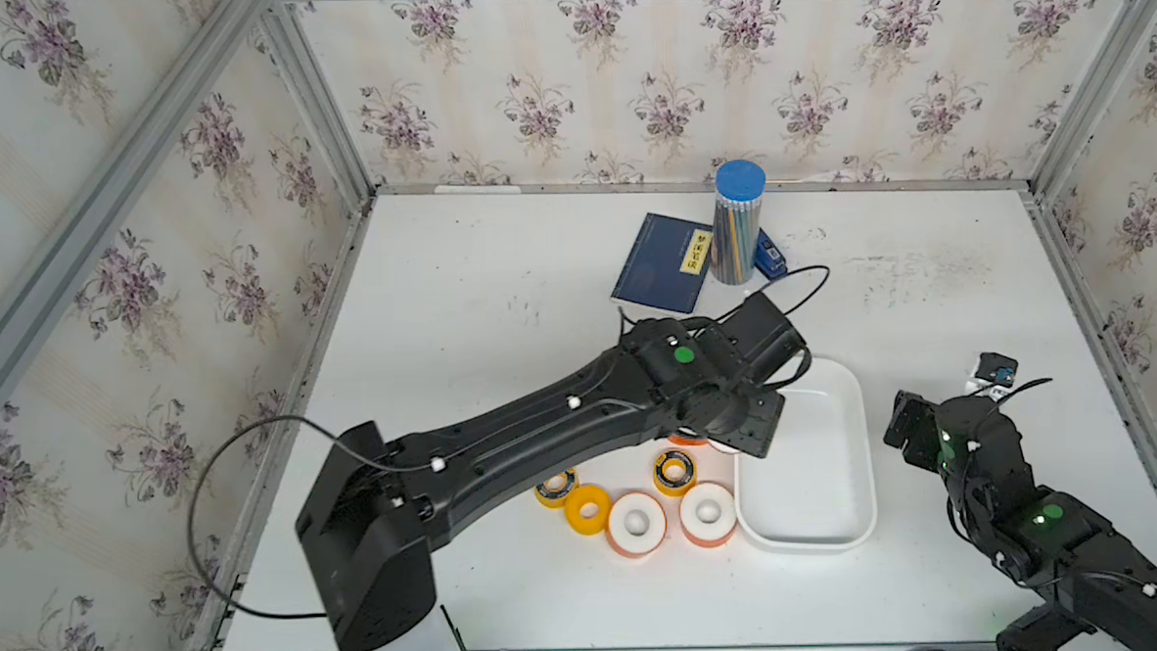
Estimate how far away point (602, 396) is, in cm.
50.5
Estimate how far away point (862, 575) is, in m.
0.837
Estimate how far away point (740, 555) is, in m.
0.846
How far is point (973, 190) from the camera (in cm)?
125.1
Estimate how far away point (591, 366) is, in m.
0.523
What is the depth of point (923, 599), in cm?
81.6
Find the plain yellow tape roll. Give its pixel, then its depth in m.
(587, 508), 0.878 m
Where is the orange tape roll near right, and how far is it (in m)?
(707, 507), 0.875 m
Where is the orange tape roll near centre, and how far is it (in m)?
(636, 522), 0.864 m
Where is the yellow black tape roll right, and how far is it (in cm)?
(674, 473), 90.4 cm
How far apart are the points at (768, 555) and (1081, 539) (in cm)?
36.2
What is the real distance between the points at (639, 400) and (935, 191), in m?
0.899
